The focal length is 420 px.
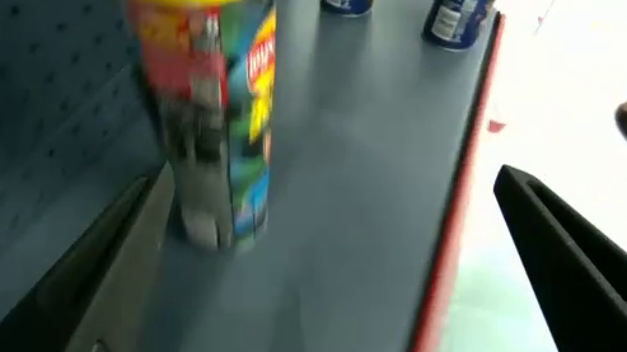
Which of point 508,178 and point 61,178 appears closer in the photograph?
point 508,178

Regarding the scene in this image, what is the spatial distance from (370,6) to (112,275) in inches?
21.09

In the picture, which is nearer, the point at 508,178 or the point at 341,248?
the point at 508,178

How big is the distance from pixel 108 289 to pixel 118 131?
33.1 centimetres

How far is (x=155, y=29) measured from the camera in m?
0.173

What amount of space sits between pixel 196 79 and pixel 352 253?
18.5 cm

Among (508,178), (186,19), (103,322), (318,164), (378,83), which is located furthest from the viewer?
(378,83)

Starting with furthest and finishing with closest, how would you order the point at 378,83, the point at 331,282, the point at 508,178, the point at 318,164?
1. the point at 378,83
2. the point at 318,164
3. the point at 331,282
4. the point at 508,178

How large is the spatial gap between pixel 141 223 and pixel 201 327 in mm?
201

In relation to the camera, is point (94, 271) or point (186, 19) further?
point (186, 19)

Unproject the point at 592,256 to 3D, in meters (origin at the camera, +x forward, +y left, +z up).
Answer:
(0.090, -0.060, -0.017)

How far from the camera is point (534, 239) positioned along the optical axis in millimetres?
106

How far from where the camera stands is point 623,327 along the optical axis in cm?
7.5

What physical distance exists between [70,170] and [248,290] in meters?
0.179

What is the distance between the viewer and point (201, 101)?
0.654 feet

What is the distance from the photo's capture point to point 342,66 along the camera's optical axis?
0.466 m

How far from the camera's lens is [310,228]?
331mm

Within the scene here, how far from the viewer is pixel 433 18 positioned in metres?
0.491

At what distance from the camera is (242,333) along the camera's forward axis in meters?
0.274

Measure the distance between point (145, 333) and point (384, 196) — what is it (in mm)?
211

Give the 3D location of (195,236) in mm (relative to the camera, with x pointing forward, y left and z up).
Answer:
(298, 86, -45)

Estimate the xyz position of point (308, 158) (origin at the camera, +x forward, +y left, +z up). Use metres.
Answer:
(0.377, 0.005, 0.015)

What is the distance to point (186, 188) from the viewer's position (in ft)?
0.847
